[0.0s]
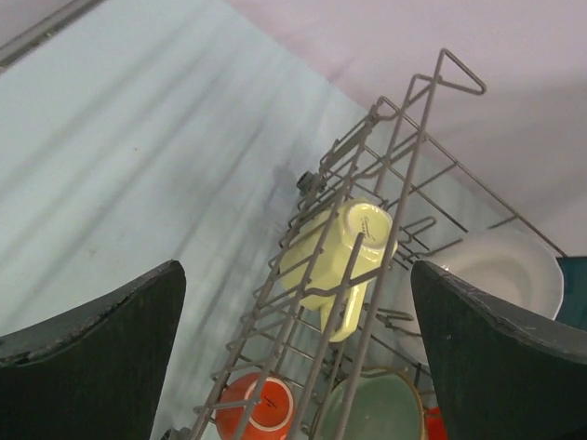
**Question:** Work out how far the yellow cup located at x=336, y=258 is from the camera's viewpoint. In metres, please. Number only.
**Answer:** 0.328

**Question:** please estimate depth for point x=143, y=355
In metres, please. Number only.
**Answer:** 0.112

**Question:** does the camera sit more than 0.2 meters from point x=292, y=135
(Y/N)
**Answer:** Y

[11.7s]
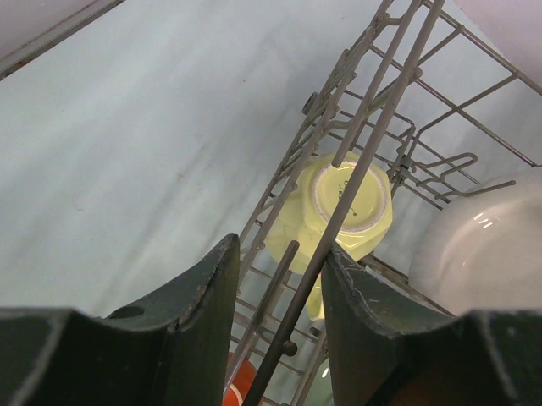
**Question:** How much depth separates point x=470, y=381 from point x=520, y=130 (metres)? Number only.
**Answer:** 0.461

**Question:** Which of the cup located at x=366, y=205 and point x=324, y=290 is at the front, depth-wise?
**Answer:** point x=324, y=290

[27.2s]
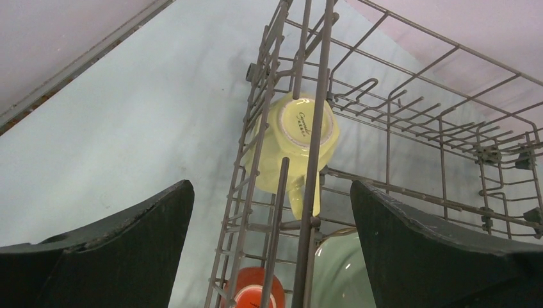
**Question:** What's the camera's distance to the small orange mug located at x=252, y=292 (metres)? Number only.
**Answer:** 0.236

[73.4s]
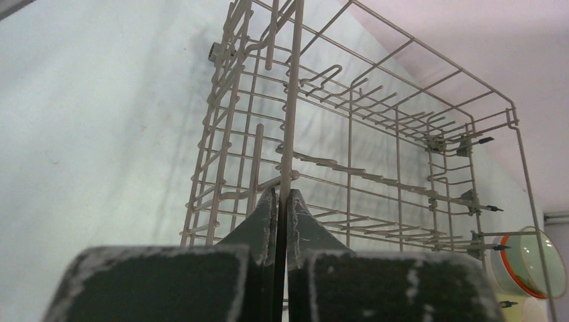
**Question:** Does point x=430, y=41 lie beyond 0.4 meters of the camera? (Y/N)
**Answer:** Y

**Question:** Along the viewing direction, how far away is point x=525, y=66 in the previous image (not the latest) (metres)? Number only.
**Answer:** 0.502

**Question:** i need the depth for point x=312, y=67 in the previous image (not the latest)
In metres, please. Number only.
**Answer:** 0.461

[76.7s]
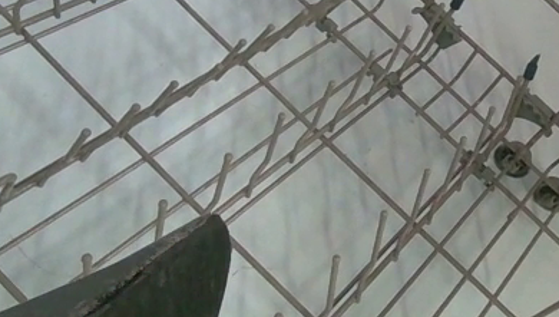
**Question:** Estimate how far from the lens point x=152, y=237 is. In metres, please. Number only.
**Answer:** 0.440

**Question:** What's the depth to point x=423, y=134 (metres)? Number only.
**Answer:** 0.539

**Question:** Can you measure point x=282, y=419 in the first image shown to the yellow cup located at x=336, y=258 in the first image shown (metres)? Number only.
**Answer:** 0.128

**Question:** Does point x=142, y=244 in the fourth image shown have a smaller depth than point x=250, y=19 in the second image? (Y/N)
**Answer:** Y

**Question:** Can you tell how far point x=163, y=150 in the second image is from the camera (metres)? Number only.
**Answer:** 0.357

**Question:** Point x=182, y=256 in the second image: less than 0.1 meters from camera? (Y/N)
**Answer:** N

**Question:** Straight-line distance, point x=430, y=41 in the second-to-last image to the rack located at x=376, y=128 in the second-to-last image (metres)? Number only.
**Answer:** 0.243

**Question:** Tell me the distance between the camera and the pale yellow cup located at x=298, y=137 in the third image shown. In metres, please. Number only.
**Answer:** 0.211

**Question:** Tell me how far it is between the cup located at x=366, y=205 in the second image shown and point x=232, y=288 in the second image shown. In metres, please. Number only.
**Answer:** 0.119

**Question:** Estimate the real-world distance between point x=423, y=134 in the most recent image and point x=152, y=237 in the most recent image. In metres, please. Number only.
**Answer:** 0.244

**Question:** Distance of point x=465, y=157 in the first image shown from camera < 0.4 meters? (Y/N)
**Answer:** N

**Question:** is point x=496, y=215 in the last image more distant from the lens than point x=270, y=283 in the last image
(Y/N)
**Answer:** Y

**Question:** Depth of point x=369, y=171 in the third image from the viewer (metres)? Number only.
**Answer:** 0.431

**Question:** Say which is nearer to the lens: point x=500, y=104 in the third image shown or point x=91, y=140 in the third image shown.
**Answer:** point x=91, y=140 in the third image shown

